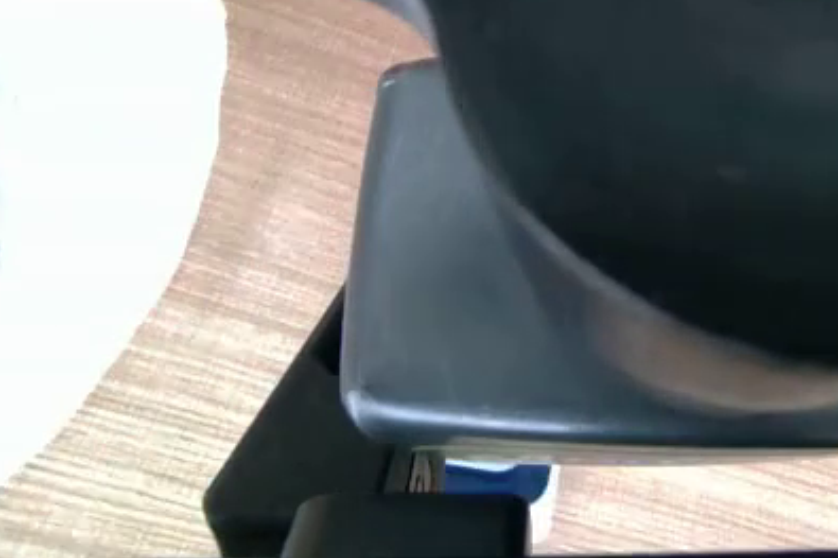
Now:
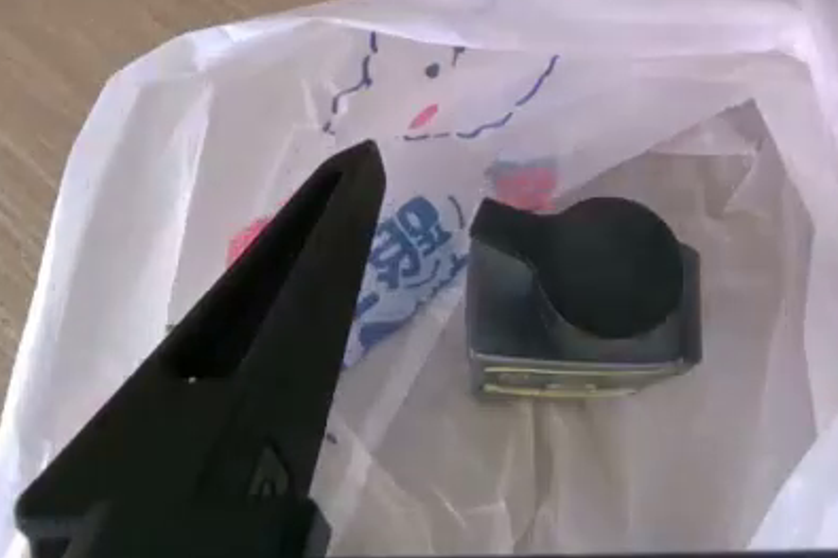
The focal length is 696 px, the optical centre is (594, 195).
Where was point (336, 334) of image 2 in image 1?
on the gripper
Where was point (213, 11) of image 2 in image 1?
out of view
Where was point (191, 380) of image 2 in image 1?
on the gripper
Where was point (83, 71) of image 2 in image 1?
out of view
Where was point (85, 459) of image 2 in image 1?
on the gripper
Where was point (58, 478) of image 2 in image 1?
on the gripper
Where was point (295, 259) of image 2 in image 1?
on the gripper
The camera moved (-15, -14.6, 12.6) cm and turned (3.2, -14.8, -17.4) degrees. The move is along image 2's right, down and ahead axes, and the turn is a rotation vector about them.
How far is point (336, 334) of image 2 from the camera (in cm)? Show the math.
Same point in image 1: it moves with the camera, so can't triangulate
Depth ≈ 9.7 cm
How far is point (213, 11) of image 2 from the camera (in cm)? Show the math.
Same point in image 1: out of view, so can't triangulate
Depth ≈ 30.4 cm
